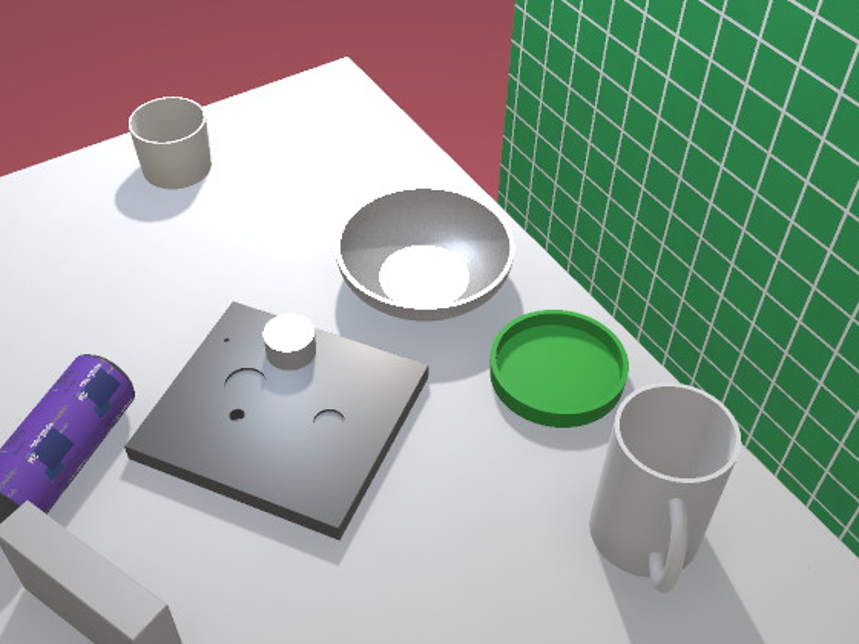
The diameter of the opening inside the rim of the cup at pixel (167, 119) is 6.6 cm.
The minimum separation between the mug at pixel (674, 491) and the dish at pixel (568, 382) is 5.7 cm.
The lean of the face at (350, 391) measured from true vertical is 90 deg.
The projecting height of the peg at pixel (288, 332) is 2.2 cm.
